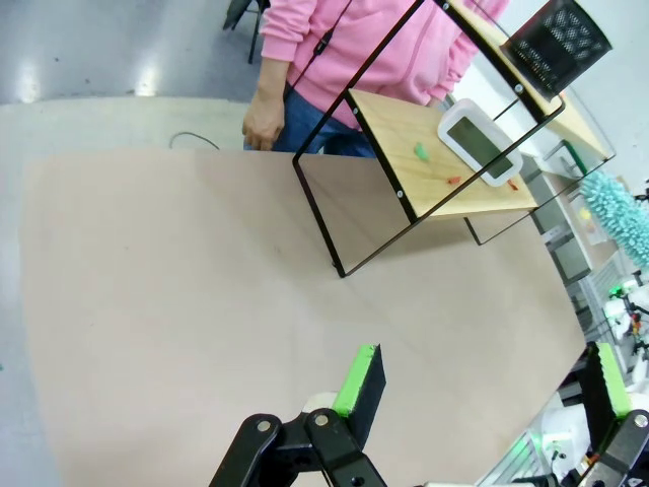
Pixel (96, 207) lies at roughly 373 millimetres from the camera.
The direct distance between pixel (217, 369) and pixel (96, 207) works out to 243 millimetres.
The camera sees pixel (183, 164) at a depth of 491 millimetres.
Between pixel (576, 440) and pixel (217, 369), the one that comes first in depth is pixel (217, 369).
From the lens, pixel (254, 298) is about 457 millimetres away.
